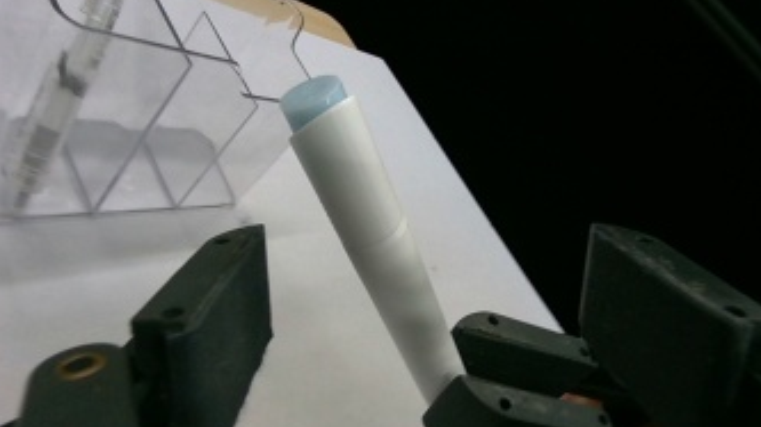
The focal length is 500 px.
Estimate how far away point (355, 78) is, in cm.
52.1
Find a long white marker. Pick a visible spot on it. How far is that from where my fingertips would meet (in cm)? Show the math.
Where the fingertips would meet: at (433, 250), depth: about 11.2 cm
Long white marker: at (332, 144), depth: about 7.7 cm
Ahead = object depth - fingertip depth = 7.7 - 11.2 = -3.5 cm
Right of the fingertips: about -1.9 cm
Down from the fingertips: about -1.8 cm
Straight-line distance = sqrt(ahead^2 + right^2 + down^2) = sqrt((-3.5)^2 + (-1.9)^2 + (-1.8)^2) = 4.4 cm
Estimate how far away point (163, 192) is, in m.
0.24
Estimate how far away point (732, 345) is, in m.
0.06
